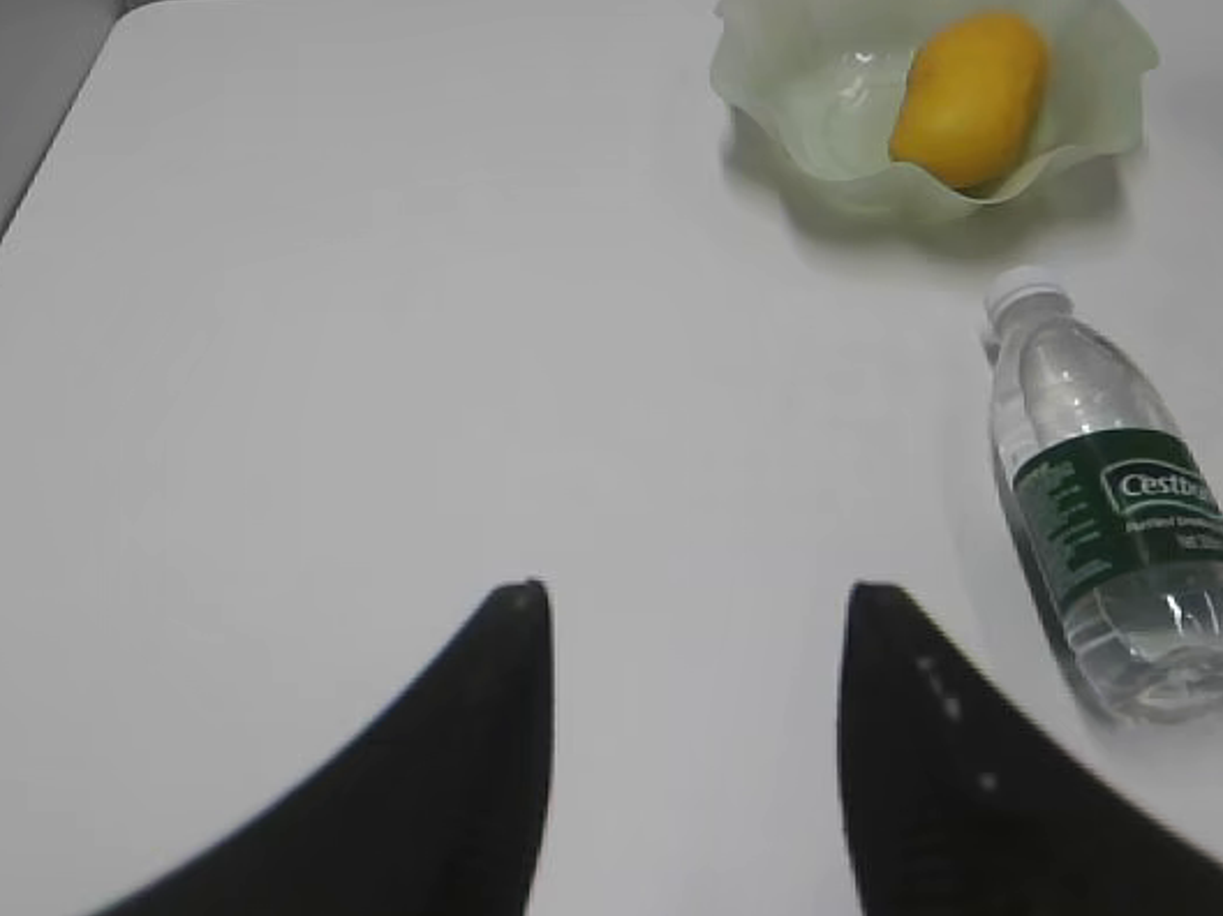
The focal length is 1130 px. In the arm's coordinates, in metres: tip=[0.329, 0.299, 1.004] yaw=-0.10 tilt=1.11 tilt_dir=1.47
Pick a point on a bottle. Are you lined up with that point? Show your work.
Bottle: at (1164, 611)
Where the gripper would land if it went straight down: below the image
Offset right in the image ≈ 0.146 m
Offset up in the image ≈ 0.121 m
Image right, in the arm's axes = (cos(yaw), sin(yaw)) = (cos(-0.10), sin(-0.10)) = (0.995, -0.100)
Image up, in the arm's axes = (-sin(yaw), cos(yaw)) = (0.100, 0.995)
Move = offset right × image right + offset up × image up = 0.146 × (0.995, -0.100) + 0.121 × (0.100, 0.995) = (0.157, 0.106) m
New position = tip + move = (0.329, 0.299) + (0.157, 0.106) = (0.486, 0.405) m
Length of the move = √(0.157² + 0.106²) = 0.189 m
Lined up (within 0.02 m)? 0.189 ≥ 0.02, so no
